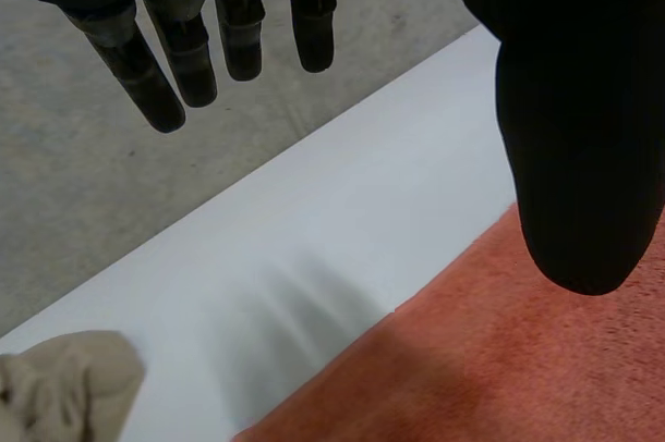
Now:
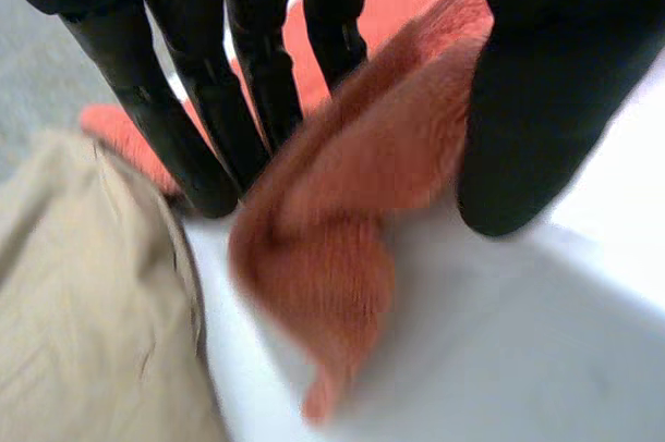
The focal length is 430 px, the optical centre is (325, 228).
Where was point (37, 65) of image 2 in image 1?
out of view
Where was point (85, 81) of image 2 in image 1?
[47, 246]
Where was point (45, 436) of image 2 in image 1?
out of view
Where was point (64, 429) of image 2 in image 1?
out of view
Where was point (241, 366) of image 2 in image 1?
out of view
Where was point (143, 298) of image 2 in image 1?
out of view
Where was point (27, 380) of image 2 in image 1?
out of view
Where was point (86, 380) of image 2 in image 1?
out of view
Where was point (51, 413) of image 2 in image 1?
out of view
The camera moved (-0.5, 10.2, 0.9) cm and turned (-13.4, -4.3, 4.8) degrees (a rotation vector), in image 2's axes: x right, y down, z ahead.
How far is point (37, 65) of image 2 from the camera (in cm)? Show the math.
Match in image 1: out of view, so can't triangulate
Estimated depth: about 47.1 cm
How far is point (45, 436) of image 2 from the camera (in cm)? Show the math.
Match in image 1: out of view, so can't triangulate
Estimated depth: about 15.9 cm
